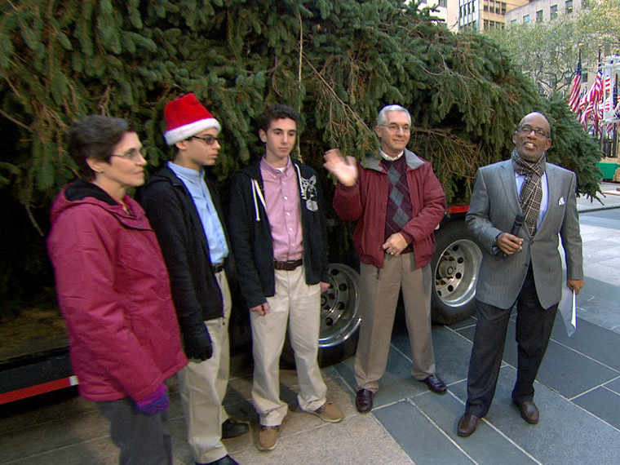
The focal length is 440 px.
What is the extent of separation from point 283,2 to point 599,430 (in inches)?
130

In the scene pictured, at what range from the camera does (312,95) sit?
2988 mm

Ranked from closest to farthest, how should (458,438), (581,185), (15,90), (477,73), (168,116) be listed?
(15,90), (168,116), (458,438), (477,73), (581,185)

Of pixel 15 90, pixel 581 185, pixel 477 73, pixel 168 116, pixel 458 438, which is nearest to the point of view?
pixel 15 90

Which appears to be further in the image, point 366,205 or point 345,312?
point 345,312

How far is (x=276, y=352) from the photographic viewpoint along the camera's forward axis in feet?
8.77

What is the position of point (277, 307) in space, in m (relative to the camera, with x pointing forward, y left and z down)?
(2.61, 0.19, 0.45)

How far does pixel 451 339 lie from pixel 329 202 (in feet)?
5.92

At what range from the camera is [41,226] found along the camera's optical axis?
2.67 metres

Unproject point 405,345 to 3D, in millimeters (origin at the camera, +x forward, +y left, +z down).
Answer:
(3934, -856, 1018)

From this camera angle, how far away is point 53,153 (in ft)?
6.40

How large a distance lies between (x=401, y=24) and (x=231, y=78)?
1816 mm

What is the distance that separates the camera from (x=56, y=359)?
2.51 m

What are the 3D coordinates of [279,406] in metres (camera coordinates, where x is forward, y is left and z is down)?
(2.71, 0.19, 1.08)

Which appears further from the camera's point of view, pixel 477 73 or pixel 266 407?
pixel 477 73

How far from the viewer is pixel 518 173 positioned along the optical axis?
265 cm

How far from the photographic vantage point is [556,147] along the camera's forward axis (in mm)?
4586

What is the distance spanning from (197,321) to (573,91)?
2111cm

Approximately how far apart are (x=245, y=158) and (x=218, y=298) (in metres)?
0.81

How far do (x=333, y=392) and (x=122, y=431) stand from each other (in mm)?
1820

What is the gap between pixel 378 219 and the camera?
9.36ft

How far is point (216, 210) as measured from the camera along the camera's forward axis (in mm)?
2391
